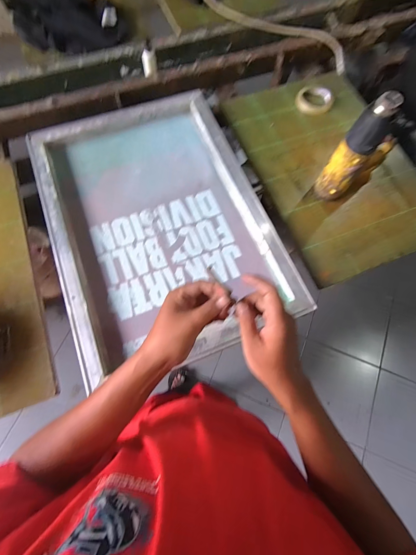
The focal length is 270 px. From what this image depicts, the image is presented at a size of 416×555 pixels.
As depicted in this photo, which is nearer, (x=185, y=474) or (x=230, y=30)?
(x=185, y=474)

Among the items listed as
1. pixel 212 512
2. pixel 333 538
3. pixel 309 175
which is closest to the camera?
pixel 212 512

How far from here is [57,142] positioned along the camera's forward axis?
2.233 ft

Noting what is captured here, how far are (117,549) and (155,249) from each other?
1.624ft

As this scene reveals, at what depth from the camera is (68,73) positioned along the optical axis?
73.8cm

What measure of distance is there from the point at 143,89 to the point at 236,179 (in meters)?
0.373

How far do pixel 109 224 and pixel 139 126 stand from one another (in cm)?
29.8

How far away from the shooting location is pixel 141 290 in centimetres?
57.6

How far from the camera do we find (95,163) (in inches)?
26.46

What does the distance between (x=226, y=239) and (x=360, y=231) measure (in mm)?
325

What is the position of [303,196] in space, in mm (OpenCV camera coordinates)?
(240, -204, 673)

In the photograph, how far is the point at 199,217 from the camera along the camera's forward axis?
641 millimetres

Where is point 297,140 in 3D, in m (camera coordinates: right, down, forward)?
(0.244, -0.371, 0.726)

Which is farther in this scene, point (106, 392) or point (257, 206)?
point (257, 206)

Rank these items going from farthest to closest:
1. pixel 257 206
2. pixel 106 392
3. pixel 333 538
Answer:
pixel 257 206 → pixel 106 392 → pixel 333 538

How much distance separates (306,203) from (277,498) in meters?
0.604

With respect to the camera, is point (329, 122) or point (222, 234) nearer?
point (222, 234)

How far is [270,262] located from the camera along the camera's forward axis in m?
0.597

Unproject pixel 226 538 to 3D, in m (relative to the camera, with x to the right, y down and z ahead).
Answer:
(0.014, 0.195, 0.201)

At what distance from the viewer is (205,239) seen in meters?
0.622

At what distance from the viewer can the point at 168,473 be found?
0.254m

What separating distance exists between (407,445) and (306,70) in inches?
68.89

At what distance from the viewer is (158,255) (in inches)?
23.80
